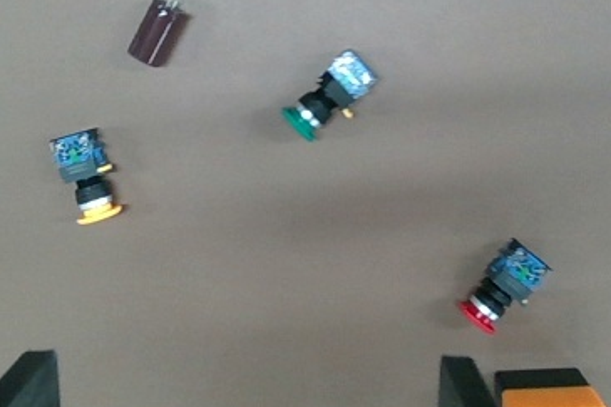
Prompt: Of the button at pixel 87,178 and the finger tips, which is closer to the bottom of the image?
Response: the finger tips

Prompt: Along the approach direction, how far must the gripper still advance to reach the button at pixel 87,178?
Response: about 15 inches

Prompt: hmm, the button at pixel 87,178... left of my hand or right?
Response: left

